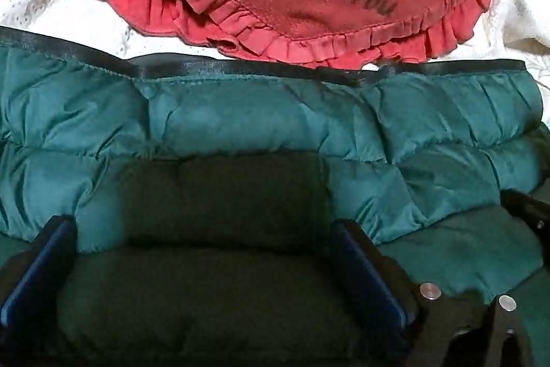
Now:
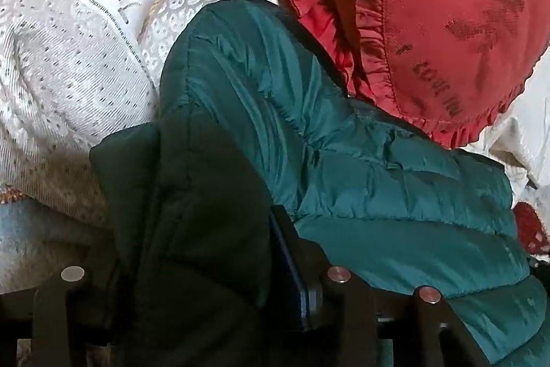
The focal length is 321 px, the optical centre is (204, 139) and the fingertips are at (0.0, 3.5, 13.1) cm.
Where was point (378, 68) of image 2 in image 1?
[211, 1]
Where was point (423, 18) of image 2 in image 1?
out of view
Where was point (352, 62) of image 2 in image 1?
[180, 10]
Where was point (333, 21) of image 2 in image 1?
out of view
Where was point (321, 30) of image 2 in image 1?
out of view
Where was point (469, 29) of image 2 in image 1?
out of view
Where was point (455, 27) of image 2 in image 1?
out of view
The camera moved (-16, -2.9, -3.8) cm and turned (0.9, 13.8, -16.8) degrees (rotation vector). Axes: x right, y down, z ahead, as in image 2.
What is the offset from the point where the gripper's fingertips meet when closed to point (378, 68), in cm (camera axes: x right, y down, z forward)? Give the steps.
Same point in image 1: (211, 1)
Lens distortion: too large to triangulate
Estimated depth ≈ 23.2 cm
Right of the camera ≈ 14.4 cm
Down from the camera ≈ -5.9 cm
Offset = (right, down, depth) − fingertips = (14.4, -5.9, 23.2) − (0.0, 3.5, 13.1) = (14.4, -9.4, 10.1) cm
Between the fingers? no
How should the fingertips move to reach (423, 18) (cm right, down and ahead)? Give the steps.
Same point in image 1: out of view, so can't triangulate
Estimated depth ≈ 18.8 cm
Right of the camera ≈ 16.6 cm
Down from the camera ≈ -9.2 cm
Offset = (right, down, depth) − fingertips = (16.6, -9.2, 18.8) − (0.0, 3.5, 13.1) = (16.6, -12.7, 5.7) cm
Between the fingers? no
